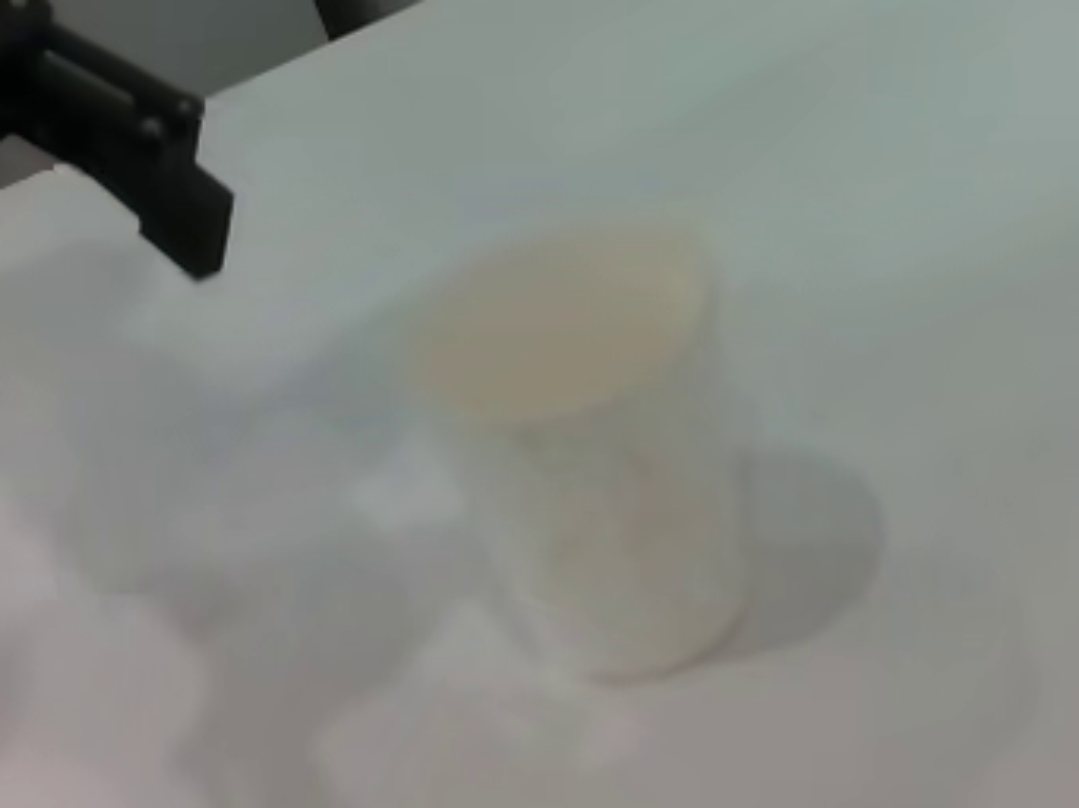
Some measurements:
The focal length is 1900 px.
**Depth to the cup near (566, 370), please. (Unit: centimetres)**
That's 43.2 cm.

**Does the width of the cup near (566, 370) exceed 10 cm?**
no

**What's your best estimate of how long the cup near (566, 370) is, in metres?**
It's about 0.103 m long.

